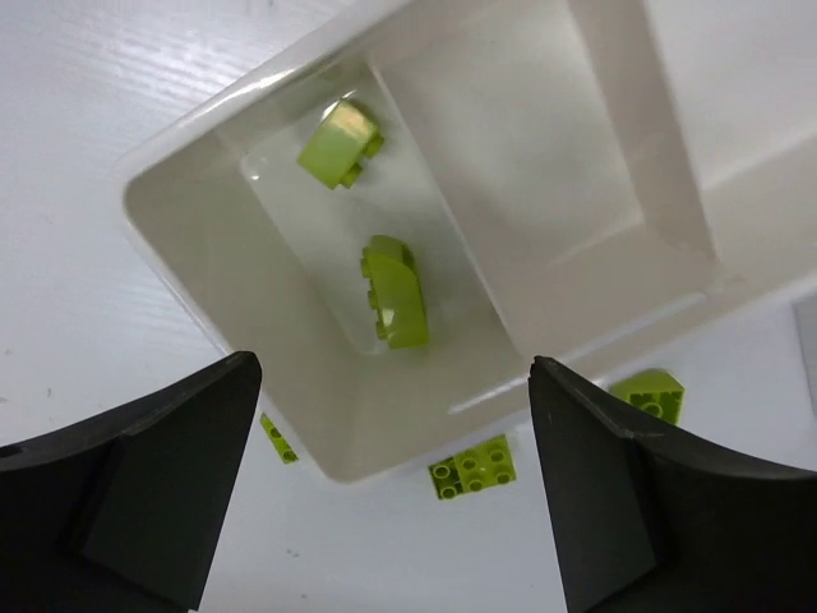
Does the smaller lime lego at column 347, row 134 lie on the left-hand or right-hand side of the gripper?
Left.
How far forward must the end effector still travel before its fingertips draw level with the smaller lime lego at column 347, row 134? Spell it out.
Ten centimetres.
